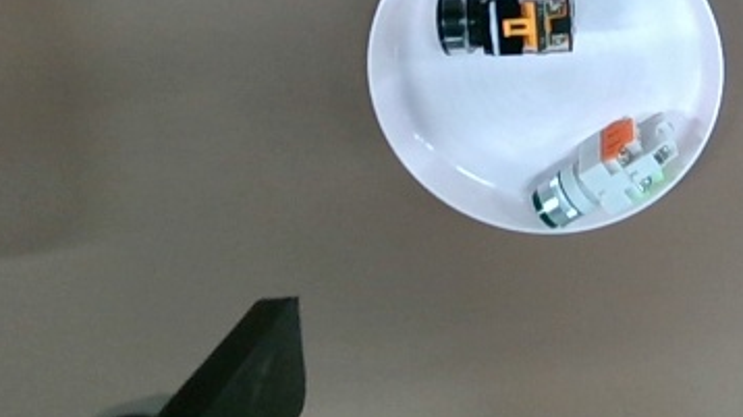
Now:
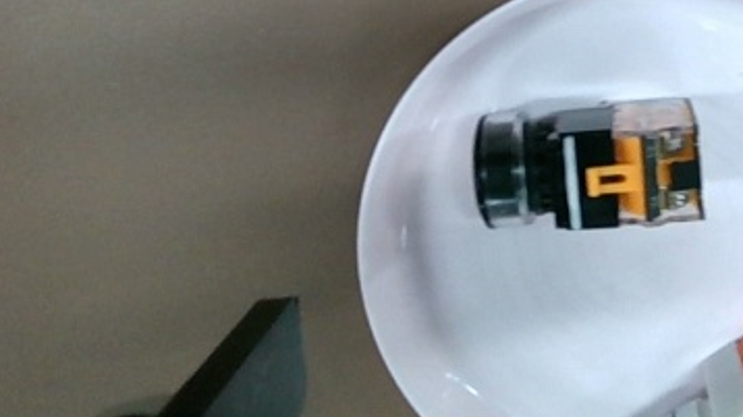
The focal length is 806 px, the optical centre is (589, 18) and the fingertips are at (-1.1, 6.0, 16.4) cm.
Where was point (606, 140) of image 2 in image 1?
[515, 3]
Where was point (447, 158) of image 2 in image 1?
[422, 12]
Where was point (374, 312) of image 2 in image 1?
[378, 106]
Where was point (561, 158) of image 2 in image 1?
[487, 14]
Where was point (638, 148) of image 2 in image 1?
[533, 9]
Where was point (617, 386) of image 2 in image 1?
[526, 155]
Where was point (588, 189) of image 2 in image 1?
[504, 32]
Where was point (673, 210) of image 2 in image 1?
[554, 46]
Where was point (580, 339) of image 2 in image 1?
[503, 126]
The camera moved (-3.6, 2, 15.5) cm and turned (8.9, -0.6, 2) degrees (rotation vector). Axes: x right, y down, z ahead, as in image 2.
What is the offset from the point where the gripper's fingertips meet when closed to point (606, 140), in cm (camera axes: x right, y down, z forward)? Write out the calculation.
In image 1: (515, 3)
Lens distortion: small
With the camera's turn undone = (515, 3) rotated by (-8.9, 0.6, -2) degrees = (525, 131)
Shift in x = 525 − 606 = -81 px
Pixels from centre = 525 − 589 = -64 px
Depth = (focal length × move right − pixels from centre × move ahead) / shift = (806 × (-3.6) − (-64) × 15.5) / (-81) = (-2901.6 − (-992)) / (-81) = -1909.6 / (-81) = 23.6 cm
Right of the camera = (x − centre x) × depth / focal length = (606 − 589) × 23.6 / 806 = 0.5 cm
Down from the camera = (y − centre y) × depth / focal length = (140 − 18) × 23.6 / 806 = 3.6 cm
From the fingertips = (right, down, depth) − fingertips = (0.5, 3.6, 23.6) − (-1.1, 6.0, 16.4) = (1.6, -2.4, 7.2) cm
Would closing now pinch that exact spot? no
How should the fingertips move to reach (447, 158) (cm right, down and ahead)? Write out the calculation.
In image 1: (422, 12)
Lens distortion: small, but the parallax is too slight for a reliable depth
Depth ≈ 26.0 cm
Right of the camera = (x − centre x) × depth / focal length = (447 − 589) × 26.0 / 806 = -4.6 cm
Down from the camera = (y − centre y) × depth / focal length = (158 − 18) × 26.0 / 806 = 4.5 cm
From the fingertips = (right, down, depth) − fingertips = (-4.6, 4.5, 26.0) − (-1.1, 6.0, 16.4) = (-3.5, -1.5, 9.6) cm
Would closing now pinch that exact spot? no
